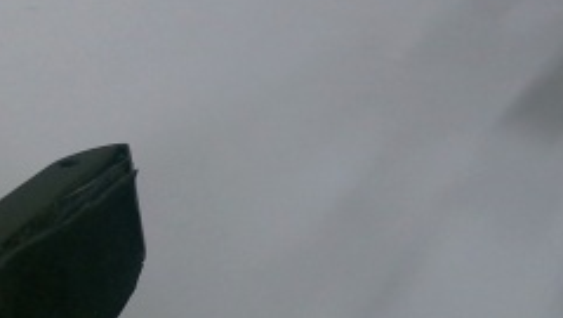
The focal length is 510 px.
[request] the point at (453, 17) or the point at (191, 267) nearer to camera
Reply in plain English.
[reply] It's the point at (191, 267).
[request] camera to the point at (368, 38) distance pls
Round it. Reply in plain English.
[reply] Looks like 0.28 metres.
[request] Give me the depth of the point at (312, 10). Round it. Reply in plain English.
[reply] I'd estimate 0.30 metres.
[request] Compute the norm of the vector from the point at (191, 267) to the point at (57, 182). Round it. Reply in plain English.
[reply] I get 0.14 metres.
